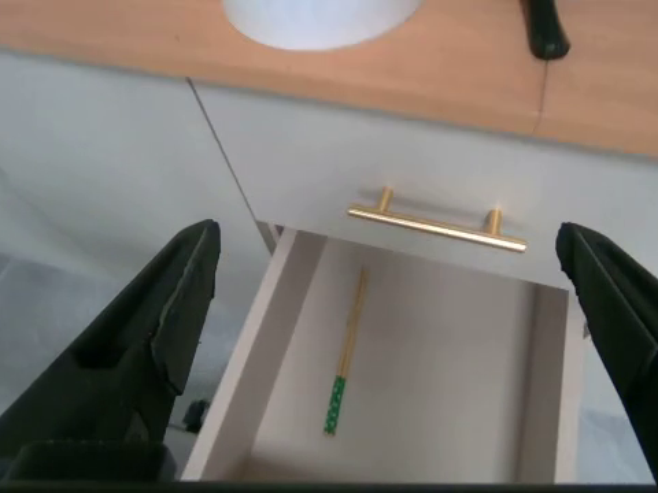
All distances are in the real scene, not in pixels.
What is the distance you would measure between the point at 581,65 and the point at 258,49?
0.204 meters

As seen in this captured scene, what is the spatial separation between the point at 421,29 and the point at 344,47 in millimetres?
53

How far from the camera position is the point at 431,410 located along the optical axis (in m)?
0.585

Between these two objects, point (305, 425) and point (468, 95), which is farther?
point (305, 425)

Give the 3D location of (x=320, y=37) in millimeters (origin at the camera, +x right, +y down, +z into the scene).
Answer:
(-5, -131, 282)

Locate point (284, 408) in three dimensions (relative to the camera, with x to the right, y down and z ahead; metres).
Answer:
(-0.058, 0.215, 0.602)

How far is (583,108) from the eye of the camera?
248 mm

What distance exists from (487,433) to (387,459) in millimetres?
132

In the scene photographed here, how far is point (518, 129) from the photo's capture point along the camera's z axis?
0.822ft

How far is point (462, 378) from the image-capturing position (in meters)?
0.596

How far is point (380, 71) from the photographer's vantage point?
0.903ft

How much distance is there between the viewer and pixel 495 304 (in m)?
0.627

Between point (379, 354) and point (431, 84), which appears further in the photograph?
point (379, 354)

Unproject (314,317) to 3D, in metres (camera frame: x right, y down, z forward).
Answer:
(-0.019, 0.101, 0.650)

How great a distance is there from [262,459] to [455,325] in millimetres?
312

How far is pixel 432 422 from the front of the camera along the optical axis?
57.8 cm

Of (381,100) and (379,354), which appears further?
(379,354)

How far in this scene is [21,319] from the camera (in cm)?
110.2

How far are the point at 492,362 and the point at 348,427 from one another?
212 millimetres

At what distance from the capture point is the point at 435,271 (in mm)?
660

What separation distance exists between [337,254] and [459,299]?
192mm
